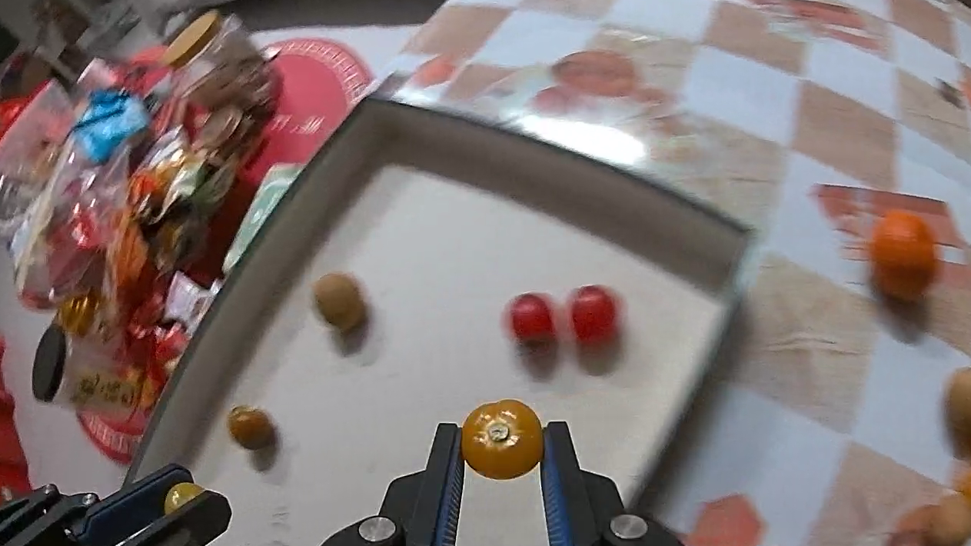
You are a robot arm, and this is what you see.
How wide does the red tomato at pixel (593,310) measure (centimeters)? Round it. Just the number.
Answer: 2
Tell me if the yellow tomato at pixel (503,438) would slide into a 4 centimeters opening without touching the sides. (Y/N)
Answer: Y
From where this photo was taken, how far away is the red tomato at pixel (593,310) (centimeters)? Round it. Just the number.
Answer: 17
